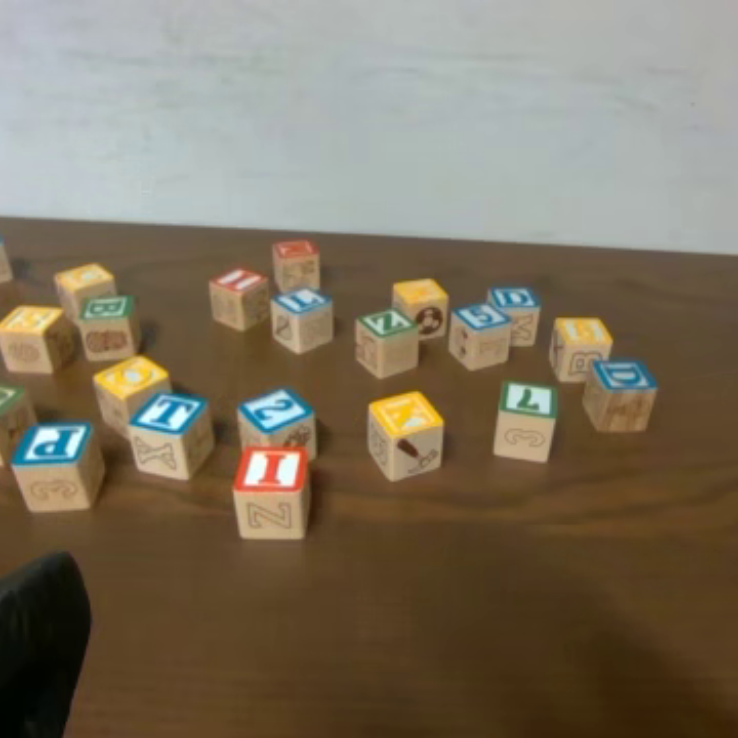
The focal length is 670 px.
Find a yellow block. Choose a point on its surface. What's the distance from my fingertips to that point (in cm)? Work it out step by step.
Where the fingertips would meet: at (410, 610), depth ≈ 9.5 cm
Yellow block: at (406, 413), depth ≈ 33.8 cm
Ahead = object depth - fingertip depth = 33.8 - 9.5 = 24.3 cm
Right of the fingertips ≈ -0.2 cm
Down from the fingertips ≈ -1.1 cm
Straight-line distance = √(ahead² + right² + down²) = √(24.3² + (-0.2)² + (-1.1)²) = 24.3 cm
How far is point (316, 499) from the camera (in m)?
0.327
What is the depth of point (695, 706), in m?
0.244
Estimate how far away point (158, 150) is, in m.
0.572
